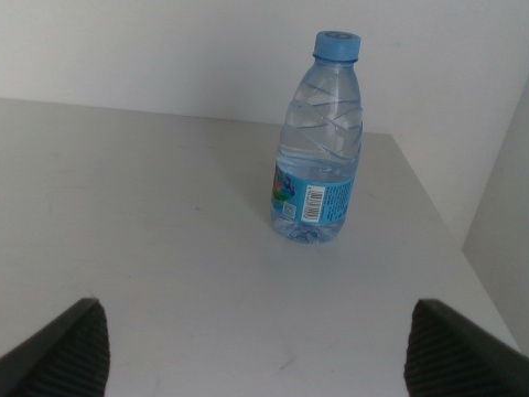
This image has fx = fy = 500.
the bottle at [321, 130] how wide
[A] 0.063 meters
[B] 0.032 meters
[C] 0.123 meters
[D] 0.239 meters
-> A
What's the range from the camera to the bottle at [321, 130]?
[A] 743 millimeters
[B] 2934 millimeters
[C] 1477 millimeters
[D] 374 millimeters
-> D
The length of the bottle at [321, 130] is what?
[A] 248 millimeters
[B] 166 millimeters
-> B
